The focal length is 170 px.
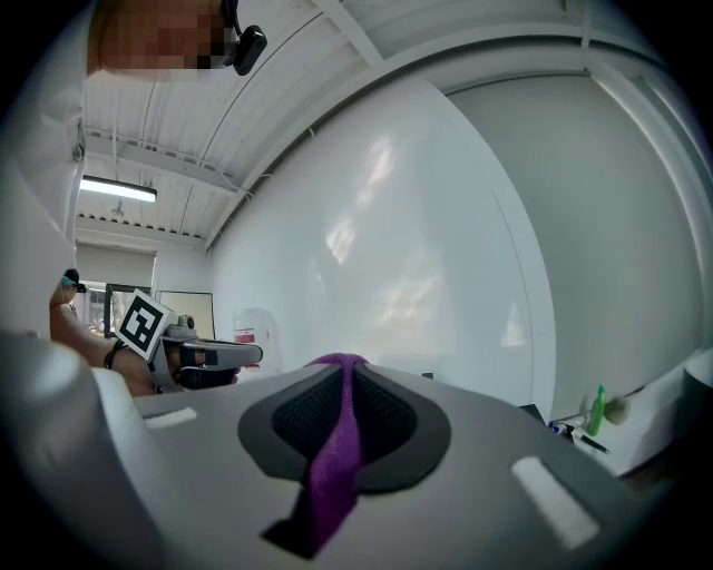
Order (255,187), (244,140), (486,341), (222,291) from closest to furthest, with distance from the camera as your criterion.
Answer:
(486,341) → (244,140) → (255,187) → (222,291)

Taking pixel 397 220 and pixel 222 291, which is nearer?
pixel 397 220

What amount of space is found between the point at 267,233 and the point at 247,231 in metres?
0.597

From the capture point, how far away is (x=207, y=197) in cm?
184.1

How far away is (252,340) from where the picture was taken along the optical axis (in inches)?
43.94

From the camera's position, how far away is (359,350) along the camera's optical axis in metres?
0.805

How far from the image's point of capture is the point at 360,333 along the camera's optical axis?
0.809 metres

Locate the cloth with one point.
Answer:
[335,445]

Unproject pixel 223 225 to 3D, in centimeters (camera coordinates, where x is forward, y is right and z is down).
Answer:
(246.5, -237.1, -100.8)

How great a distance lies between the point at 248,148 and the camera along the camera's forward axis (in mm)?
1339

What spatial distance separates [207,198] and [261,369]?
8.259ft

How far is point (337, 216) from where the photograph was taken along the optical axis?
3.192 feet

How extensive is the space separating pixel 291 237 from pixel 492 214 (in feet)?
4.097

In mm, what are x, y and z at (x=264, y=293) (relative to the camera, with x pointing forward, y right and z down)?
(1382, -811, 103)

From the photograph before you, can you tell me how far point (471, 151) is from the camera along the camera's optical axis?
56.4cm

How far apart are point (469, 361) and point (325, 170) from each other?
140.5 centimetres

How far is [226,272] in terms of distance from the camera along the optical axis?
7.080 ft

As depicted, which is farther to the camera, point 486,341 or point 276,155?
point 276,155
